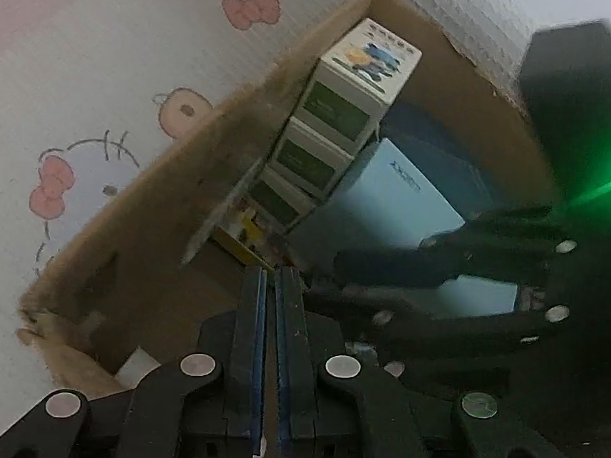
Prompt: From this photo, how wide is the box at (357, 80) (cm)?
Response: about 5.0 cm

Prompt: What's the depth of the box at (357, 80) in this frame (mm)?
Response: about 258 mm

